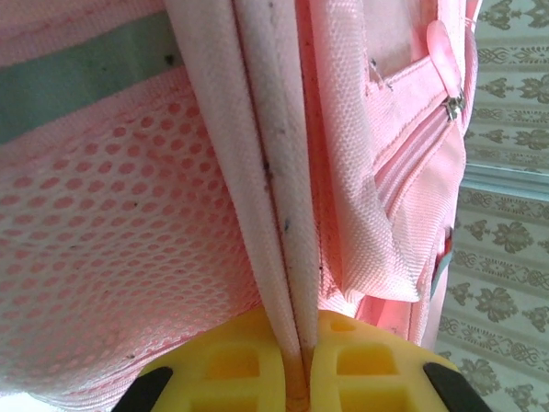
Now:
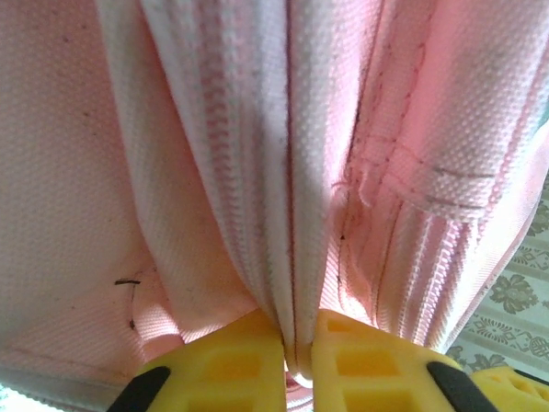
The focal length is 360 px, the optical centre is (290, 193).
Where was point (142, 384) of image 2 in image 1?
on the gripper
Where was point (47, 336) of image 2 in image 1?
out of view
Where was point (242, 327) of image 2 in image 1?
on the gripper
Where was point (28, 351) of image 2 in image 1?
out of view
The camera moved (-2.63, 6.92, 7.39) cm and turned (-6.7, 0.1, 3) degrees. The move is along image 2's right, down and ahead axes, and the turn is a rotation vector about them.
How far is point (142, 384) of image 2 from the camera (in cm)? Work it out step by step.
Match in image 1: it moves with the camera, so can't triangulate
Depth by eye ≈ 5.9 cm
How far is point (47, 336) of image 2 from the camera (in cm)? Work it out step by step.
Match in image 1: out of view, so can't triangulate
Depth by eye ≈ 7.3 cm
